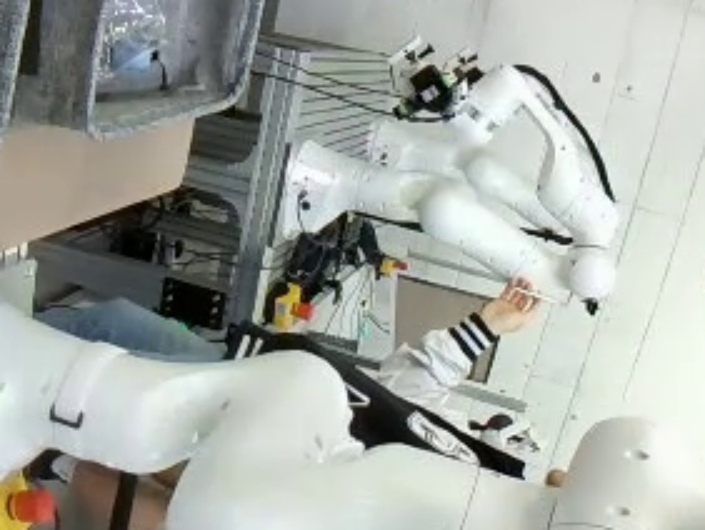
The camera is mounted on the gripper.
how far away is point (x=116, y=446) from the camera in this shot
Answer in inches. Somewhere near 31.5 in.
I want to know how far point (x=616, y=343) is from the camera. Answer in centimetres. Maybe 350.6 cm.
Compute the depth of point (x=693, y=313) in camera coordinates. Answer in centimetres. Roughly 341.3 cm.
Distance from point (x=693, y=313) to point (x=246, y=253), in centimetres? Looks like 220.6 cm.
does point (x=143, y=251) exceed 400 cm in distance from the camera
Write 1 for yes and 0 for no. 0
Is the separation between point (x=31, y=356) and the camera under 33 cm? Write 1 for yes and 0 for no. 0
